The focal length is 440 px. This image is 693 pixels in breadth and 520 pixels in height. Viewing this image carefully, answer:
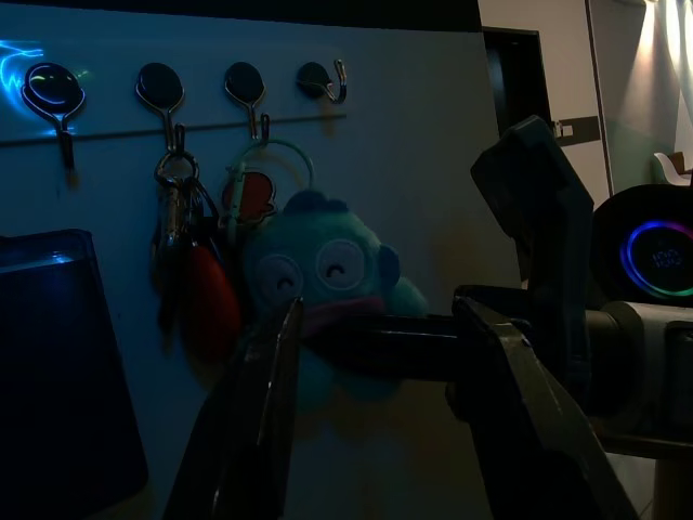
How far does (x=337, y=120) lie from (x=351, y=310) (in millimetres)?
123

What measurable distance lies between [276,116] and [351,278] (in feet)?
0.337

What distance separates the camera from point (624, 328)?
18.2 centimetres

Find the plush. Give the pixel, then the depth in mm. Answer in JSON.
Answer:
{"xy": [325, 272], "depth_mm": 166}

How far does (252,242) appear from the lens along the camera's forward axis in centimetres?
17.1

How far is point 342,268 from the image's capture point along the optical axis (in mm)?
168

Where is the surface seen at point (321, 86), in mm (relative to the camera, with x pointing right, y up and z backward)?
(-17, 88, -242)

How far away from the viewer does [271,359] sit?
0.082 meters

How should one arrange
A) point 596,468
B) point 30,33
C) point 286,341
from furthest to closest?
point 30,33 > point 286,341 > point 596,468

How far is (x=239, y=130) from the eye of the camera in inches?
8.27

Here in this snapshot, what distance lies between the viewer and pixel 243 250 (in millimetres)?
175

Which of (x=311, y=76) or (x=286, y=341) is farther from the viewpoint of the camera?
(x=311, y=76)

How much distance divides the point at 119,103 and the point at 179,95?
2.5 centimetres

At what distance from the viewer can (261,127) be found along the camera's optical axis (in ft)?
0.714

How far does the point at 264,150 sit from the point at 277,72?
43 millimetres

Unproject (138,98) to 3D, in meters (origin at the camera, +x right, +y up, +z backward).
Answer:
(-0.089, 0.062, -0.183)

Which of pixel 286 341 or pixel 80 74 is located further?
pixel 80 74

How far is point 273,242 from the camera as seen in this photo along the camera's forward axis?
0.547ft
